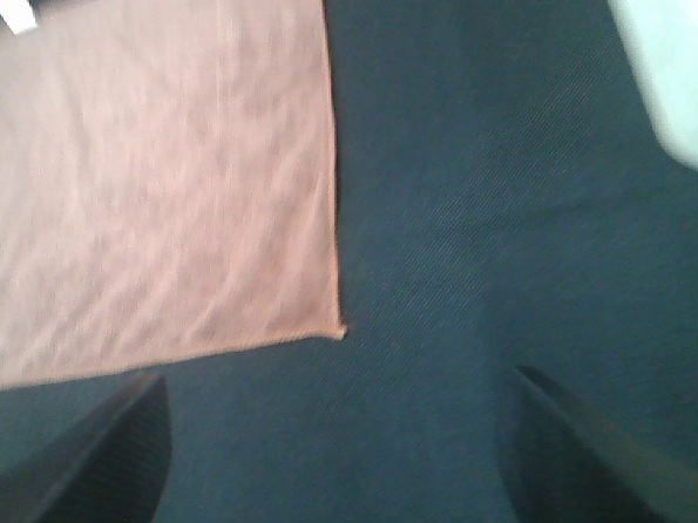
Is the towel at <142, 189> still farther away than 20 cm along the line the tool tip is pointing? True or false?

true

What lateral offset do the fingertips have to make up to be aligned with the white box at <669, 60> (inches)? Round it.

Just about 7 in to the right.

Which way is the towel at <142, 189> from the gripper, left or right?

That's left.

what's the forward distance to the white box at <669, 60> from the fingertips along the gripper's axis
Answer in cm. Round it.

Close to 22 cm.

